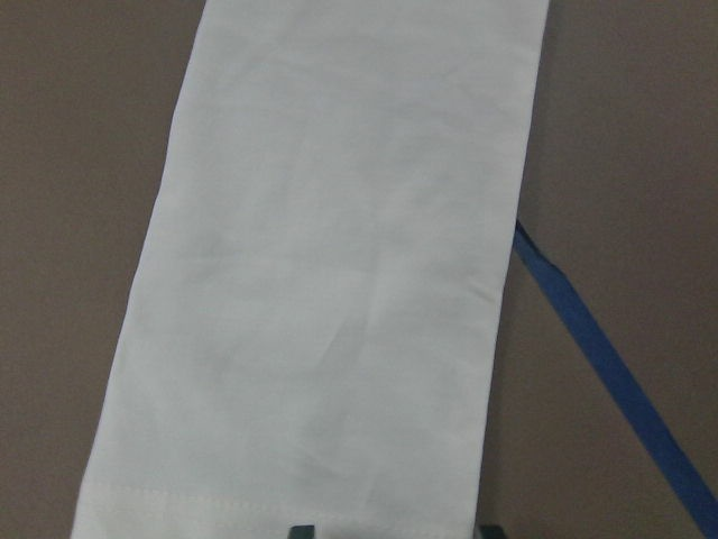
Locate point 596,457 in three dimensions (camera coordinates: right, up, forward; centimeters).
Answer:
(7.5, -5.9, 16.5)

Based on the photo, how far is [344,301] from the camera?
0.17 m

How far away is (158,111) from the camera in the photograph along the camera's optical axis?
0.637ft

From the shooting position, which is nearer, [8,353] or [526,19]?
[8,353]

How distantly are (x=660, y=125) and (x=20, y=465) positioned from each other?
24.9 centimetres

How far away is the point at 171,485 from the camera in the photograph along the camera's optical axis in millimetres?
160

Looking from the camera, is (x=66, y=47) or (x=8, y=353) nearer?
(x=8, y=353)

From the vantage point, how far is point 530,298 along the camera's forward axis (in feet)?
0.58

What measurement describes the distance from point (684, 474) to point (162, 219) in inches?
7.52

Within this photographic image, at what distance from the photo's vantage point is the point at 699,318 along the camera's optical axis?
17.6 cm

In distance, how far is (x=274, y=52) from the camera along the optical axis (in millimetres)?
198

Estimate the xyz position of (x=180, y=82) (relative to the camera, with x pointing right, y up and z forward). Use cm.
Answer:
(-6.8, 7.2, 19.8)

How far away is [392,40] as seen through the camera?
199mm

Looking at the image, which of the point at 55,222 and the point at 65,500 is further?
the point at 55,222

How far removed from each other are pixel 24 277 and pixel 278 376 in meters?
0.10

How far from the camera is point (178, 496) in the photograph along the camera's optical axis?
0.522ft

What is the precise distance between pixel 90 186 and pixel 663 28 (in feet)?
0.74

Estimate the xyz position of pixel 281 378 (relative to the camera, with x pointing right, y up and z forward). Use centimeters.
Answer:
(-2.5, -3.4, 16.8)

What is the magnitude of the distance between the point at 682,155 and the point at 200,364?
0.19 meters

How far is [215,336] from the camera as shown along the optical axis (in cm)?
17.2

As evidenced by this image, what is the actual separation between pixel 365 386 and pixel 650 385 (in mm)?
93
